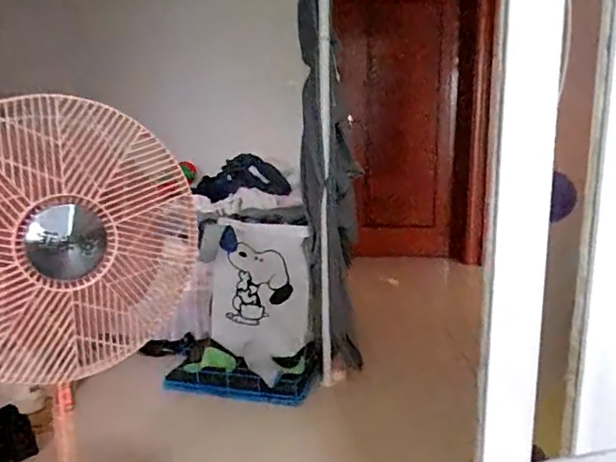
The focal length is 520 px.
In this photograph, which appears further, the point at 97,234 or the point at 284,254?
the point at 284,254

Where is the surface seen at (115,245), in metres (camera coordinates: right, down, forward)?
(-0.254, 0.019, 0.687)

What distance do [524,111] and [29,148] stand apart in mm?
846

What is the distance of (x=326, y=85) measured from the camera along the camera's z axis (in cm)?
165.4

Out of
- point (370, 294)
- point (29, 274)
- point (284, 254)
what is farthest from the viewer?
point (370, 294)

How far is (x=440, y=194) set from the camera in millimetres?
1940

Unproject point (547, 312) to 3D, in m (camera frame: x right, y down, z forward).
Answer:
(0.232, 0.079, 0.503)

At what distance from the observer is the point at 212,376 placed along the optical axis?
5.606 ft

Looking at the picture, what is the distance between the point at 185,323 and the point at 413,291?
2.797 ft

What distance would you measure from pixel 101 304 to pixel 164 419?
3.854ft

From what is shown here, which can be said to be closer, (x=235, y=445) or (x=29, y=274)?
(x=29, y=274)

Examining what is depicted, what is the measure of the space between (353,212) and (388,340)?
1.673 feet

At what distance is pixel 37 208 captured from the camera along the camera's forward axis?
622 millimetres

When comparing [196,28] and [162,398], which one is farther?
[162,398]

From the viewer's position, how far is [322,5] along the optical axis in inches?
58.83

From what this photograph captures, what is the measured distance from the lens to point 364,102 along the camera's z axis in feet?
6.025

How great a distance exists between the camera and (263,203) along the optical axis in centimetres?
243.7

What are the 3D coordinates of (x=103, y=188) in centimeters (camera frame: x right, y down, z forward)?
(-26.3, -5.5, 67.1)

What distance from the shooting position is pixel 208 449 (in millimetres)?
1714

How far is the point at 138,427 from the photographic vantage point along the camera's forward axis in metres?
1.719

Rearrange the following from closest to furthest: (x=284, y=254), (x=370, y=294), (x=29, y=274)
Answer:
1. (x=29, y=274)
2. (x=284, y=254)
3. (x=370, y=294)

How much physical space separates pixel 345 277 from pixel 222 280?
451 millimetres

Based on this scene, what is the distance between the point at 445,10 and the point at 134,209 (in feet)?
5.697
